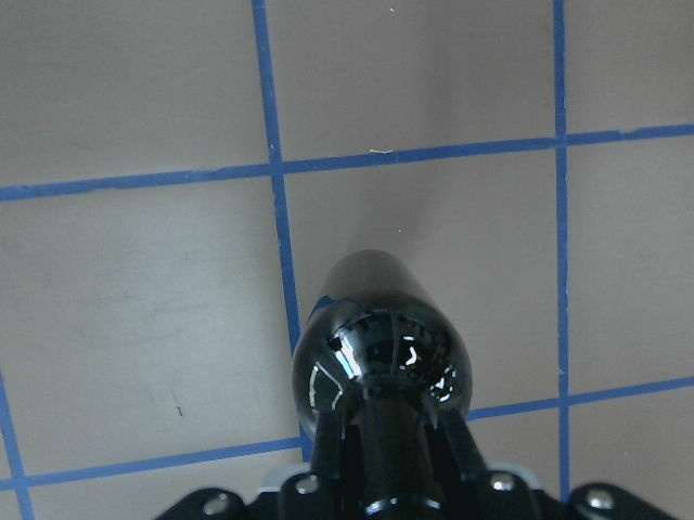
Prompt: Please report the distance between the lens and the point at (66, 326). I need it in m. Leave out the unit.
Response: 0.403

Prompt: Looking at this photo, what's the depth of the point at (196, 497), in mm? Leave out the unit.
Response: 106

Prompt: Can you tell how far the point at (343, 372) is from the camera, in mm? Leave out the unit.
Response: 183

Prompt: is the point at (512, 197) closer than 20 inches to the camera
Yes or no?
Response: Yes

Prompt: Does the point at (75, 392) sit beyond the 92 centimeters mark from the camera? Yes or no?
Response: No

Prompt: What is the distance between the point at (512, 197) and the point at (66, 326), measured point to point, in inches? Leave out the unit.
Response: 15.1

